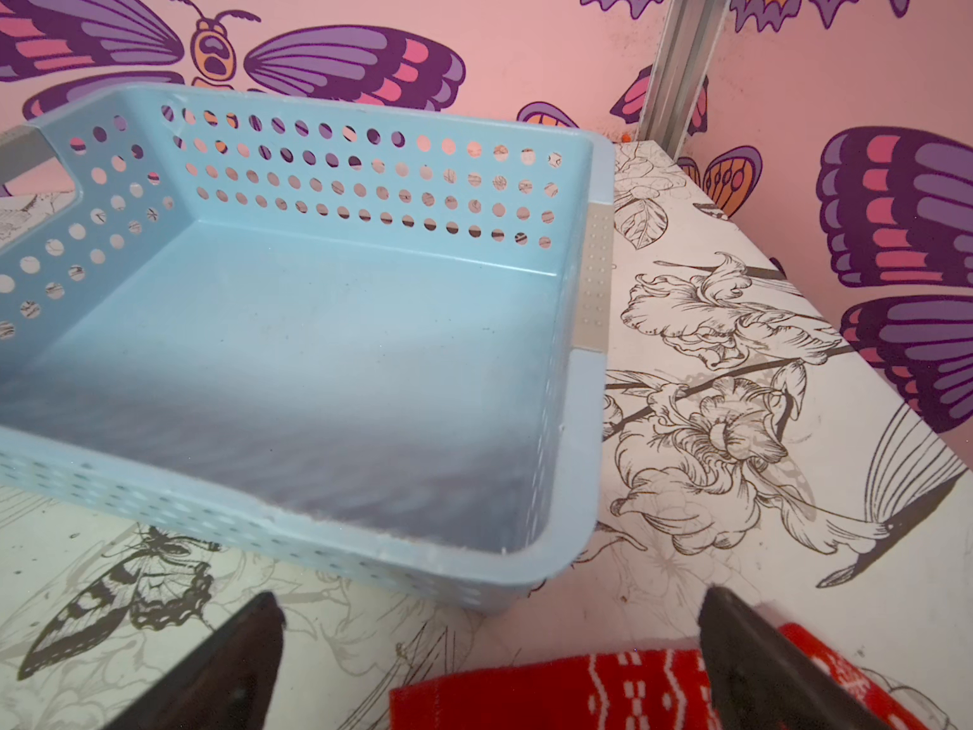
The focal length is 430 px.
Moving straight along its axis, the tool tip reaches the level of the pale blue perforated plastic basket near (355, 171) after 227mm.
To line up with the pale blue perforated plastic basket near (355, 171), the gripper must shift left.
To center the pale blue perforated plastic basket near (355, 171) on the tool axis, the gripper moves 87mm left and 74mm up.
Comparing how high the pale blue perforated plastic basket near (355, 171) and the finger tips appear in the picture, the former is higher.
